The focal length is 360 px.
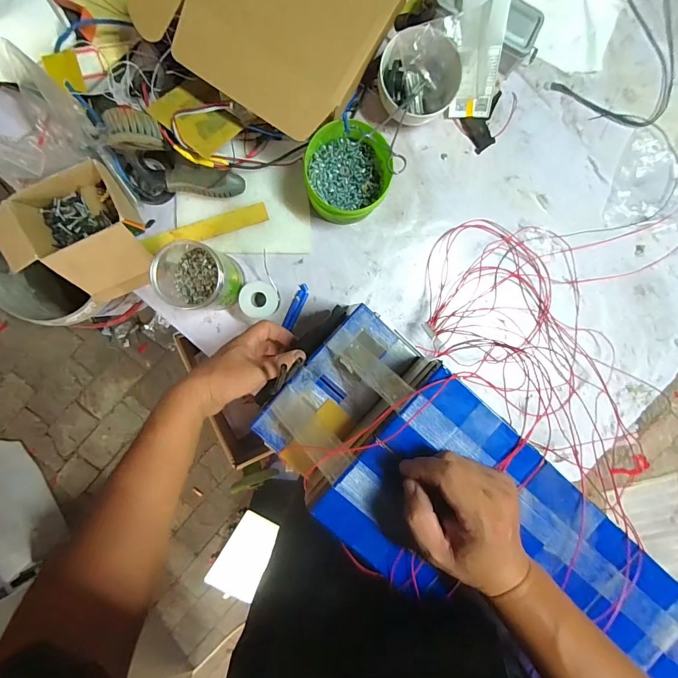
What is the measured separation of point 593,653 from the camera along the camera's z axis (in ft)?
0.937

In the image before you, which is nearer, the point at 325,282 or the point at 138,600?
the point at 138,600

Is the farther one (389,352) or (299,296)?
(299,296)

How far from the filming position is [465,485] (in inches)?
11.55

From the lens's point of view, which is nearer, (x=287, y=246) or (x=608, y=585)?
(x=608, y=585)

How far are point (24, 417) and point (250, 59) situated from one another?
1.365 meters

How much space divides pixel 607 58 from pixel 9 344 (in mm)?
1695

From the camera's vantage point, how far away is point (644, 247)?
23.39 inches

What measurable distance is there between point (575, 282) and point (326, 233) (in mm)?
407

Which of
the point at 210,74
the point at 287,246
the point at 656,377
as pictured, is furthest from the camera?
the point at 656,377

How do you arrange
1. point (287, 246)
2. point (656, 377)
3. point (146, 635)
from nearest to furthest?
point (287, 246), point (656, 377), point (146, 635)

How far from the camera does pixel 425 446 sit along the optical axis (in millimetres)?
359

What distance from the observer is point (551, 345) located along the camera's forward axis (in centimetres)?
58.9

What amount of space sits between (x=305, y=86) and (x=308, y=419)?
0.418 metres

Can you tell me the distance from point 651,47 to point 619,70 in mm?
64

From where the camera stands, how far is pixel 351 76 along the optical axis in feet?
1.535

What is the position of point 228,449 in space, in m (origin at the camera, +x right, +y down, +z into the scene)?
(-0.281, 0.281, 0.925)

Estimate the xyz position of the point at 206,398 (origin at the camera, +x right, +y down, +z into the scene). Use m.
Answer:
(-0.147, 0.066, 0.403)

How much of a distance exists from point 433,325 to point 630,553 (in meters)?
0.332

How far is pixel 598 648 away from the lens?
291 millimetres

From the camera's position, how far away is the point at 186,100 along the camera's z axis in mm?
475

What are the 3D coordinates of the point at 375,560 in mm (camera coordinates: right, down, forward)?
(37, 222, 364)

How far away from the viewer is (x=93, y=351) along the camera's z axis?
4.049 ft
